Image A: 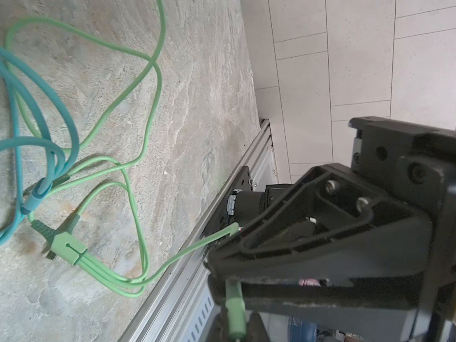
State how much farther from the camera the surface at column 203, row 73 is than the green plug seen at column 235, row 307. 339 mm
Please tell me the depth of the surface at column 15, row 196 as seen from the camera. 199 mm
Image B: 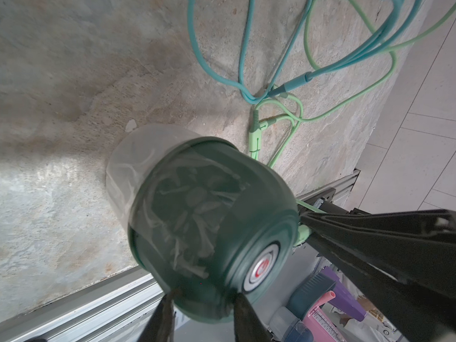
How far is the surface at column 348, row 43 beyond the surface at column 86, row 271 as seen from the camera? 170 mm
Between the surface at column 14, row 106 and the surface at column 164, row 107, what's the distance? 83 mm
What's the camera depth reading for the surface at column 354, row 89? 408 mm
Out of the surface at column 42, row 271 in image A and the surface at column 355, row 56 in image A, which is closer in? the surface at column 42, row 271 in image A
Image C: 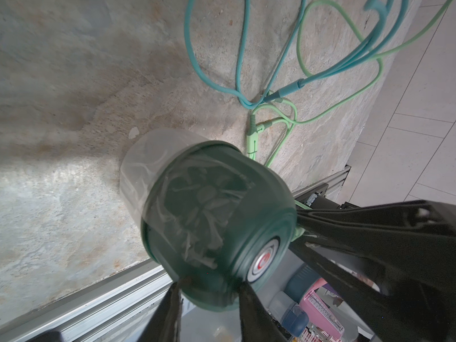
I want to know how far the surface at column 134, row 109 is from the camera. 129 mm
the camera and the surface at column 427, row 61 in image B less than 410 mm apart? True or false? false
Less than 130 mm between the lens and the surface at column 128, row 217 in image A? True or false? false
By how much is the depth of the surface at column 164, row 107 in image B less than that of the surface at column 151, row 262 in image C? 46 mm
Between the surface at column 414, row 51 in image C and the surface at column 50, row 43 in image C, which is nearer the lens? the surface at column 50, row 43 in image C
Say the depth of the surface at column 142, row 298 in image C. 203 mm
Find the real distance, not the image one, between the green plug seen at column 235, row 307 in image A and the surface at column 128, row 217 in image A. 230 mm
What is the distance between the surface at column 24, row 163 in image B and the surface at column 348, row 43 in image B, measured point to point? 388 mm
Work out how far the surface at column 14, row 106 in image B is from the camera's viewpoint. 92 mm
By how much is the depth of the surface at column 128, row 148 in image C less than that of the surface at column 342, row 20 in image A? 447 mm
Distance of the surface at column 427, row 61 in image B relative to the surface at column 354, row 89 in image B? 348 mm
